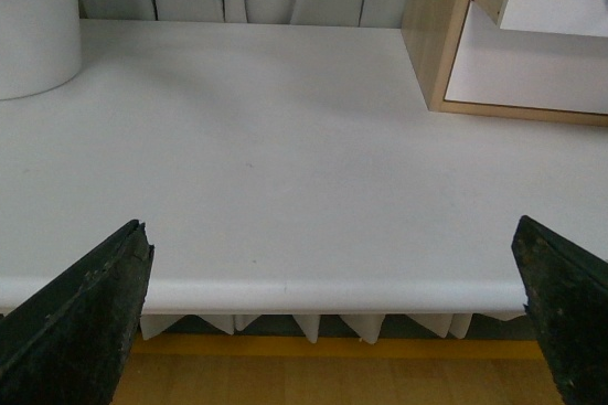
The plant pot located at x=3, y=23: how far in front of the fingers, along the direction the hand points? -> It's 31.8 cm.
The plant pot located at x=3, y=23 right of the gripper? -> no
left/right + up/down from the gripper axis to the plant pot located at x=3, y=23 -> Go 26.1 cm left and 3.1 cm down.
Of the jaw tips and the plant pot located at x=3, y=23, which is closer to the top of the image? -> The plant pot located at x=3, y=23 is closer to the top edge than the jaw tips.
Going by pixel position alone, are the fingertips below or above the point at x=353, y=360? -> The fingertips appear above the point at x=353, y=360 in the 2D image.
